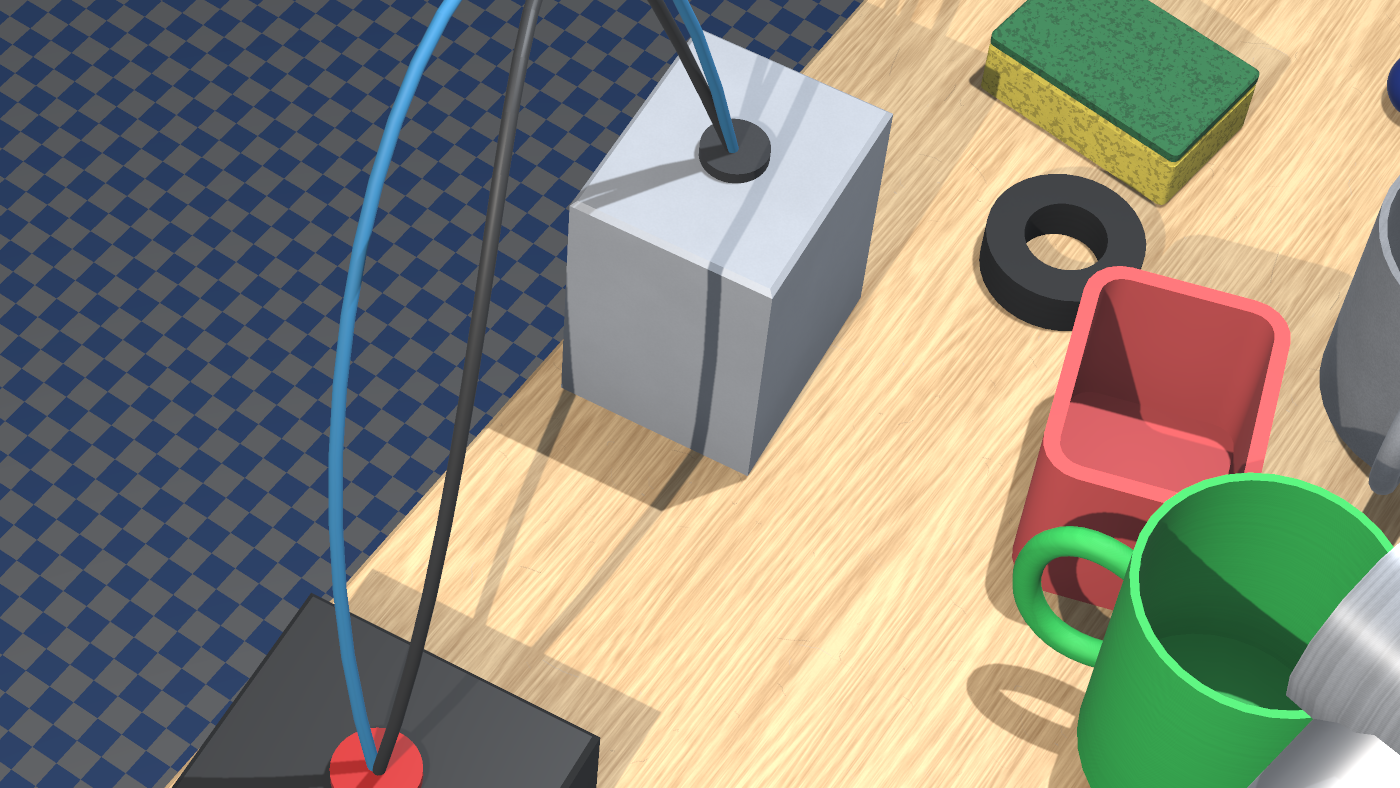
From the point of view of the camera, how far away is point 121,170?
2.226 m

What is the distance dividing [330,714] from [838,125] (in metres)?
0.270

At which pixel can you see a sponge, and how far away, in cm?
(1121,86), 120.2 cm

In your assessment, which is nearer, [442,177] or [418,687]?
[418,687]

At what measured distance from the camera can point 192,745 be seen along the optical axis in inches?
77.38

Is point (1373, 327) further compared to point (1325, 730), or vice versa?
point (1373, 327)

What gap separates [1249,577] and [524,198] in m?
1.230

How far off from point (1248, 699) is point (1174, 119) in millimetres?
240

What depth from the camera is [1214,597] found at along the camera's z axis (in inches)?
42.35

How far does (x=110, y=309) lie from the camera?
2.155m

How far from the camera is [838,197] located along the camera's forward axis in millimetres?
1063

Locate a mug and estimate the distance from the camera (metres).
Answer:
(1215, 614), 1.085 metres

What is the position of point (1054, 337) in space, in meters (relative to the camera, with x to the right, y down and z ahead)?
(0.134, -0.021, 1.172)

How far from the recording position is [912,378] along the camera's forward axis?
115.7cm

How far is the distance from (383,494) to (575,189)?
295mm

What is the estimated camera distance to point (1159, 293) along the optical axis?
1.099m

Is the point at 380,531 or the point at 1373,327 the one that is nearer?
the point at 1373,327

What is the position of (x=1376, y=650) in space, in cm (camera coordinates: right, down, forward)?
(15.0, 5.7, 68.8)

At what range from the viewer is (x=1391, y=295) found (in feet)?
3.565
